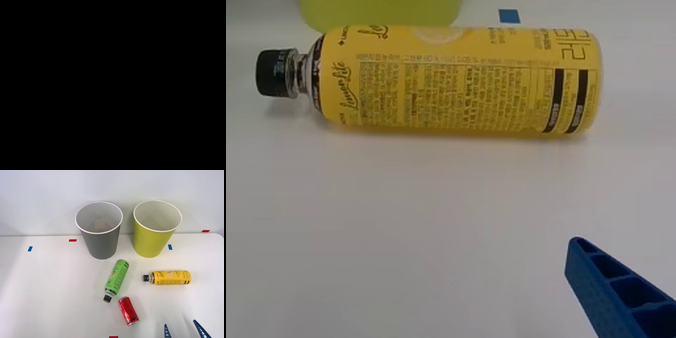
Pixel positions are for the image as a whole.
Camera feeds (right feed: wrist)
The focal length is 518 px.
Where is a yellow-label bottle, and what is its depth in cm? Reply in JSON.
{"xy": [443, 78], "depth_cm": 29.6}
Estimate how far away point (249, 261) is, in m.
0.240
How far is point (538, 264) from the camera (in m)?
0.236
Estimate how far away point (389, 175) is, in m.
0.295
